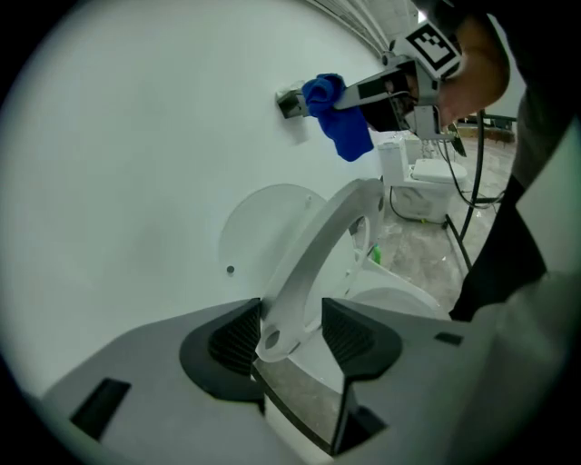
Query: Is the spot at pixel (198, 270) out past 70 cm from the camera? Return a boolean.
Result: False
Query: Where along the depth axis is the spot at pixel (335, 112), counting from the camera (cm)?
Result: 14.5 cm
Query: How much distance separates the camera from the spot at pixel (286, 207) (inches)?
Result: 12.5 in
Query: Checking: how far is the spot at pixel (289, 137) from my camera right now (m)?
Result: 0.578 m
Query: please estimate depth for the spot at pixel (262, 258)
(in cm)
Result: 29.8 cm
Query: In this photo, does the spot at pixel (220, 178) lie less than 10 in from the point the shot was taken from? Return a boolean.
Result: False
